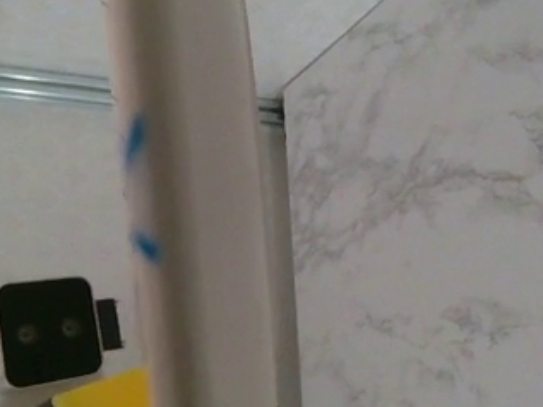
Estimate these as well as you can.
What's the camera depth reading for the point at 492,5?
Roughly 557 mm
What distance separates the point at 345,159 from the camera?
Roughly 761 mm
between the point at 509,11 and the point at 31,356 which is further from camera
The point at 509,11
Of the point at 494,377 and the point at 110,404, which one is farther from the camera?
The point at 494,377
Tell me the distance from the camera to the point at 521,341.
Roughly 510 mm
